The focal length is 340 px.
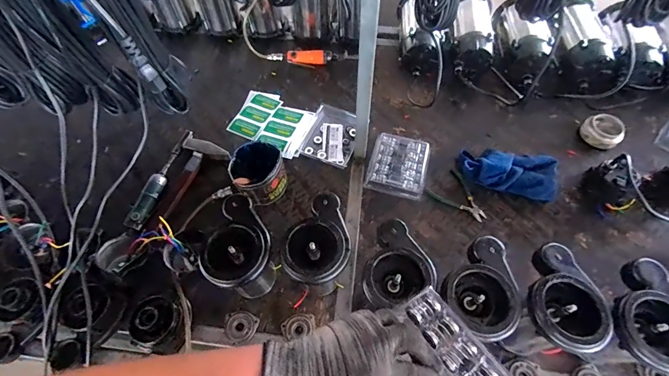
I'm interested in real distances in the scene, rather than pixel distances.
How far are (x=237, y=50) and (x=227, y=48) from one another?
0.043 m

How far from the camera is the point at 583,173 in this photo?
2.906 ft

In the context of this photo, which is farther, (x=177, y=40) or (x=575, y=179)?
(x=177, y=40)

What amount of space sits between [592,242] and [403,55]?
2.281 feet

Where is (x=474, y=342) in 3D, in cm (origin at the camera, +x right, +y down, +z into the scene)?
(15.9, 17.6, 38.3)

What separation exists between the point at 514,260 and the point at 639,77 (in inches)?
26.98

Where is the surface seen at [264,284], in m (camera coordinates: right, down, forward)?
(-0.150, 0.205, 0.718)

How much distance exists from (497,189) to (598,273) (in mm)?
279

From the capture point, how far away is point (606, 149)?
35.37 inches

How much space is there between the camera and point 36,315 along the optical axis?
2.216ft

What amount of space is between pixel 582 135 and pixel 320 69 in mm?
780

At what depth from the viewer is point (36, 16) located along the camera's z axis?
0.394m

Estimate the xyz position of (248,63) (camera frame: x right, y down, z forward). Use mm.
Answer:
(-279, -406, 1093)

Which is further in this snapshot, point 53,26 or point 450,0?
point 450,0

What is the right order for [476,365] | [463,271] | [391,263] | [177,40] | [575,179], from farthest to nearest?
[177,40] → [575,179] → [391,263] → [463,271] → [476,365]

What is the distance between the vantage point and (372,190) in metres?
0.854

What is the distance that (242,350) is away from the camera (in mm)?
340

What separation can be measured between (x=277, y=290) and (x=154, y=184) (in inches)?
15.69

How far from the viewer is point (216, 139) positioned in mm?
973

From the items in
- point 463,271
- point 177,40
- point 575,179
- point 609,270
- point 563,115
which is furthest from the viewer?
point 177,40

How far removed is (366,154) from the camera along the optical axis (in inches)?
35.66

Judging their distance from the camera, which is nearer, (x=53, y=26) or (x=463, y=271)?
(x=53, y=26)

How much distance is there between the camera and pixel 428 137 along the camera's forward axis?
3.111 ft
